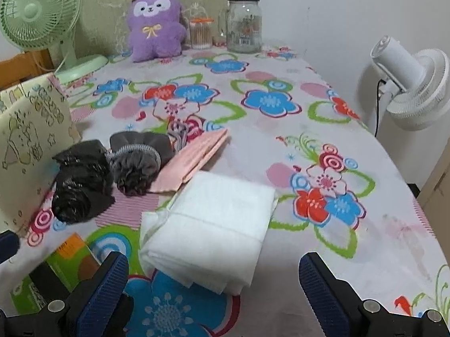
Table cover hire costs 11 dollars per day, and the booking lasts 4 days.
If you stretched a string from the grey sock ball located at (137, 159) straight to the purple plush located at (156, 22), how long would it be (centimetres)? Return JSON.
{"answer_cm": 45.4}
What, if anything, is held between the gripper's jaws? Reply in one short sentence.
The gripper does not appear to be holding anything.
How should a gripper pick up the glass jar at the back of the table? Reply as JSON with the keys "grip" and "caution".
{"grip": "close gently around the sides of the body", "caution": "glass can break, so avoid squeezing hard or knocking it"}
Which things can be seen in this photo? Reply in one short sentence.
There are two fans, a purple plush toy, a glass jar, a white folded pack, dark and pink bundles, and a green and orange packet on a floral tablecloth.
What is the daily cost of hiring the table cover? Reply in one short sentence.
Hiring the table cover costs 11 dollars per day.
